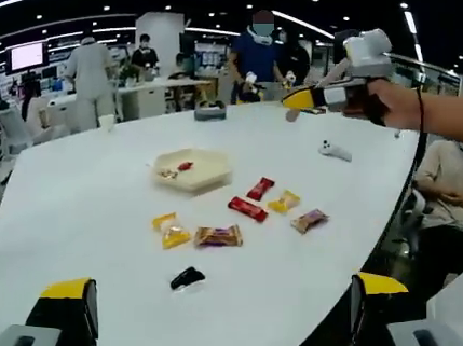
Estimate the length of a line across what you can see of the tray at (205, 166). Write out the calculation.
Real span ≈ 20.6 cm
Edge pixels: (153, 170), (230, 170)
Span in pixels = 230 - 153 = 77 px
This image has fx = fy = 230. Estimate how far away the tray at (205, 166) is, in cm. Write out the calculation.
Distance = focal length * real span / span in pixels = 230 * 20.6 / 77 = 61.5 cm
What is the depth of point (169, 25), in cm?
504.5
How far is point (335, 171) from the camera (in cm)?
65.0
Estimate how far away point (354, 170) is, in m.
0.658
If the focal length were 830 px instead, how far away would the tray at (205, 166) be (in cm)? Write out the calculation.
Distance = focal length * real span / span in pixels = 830 * 20.6 / 77 = 222.1 cm
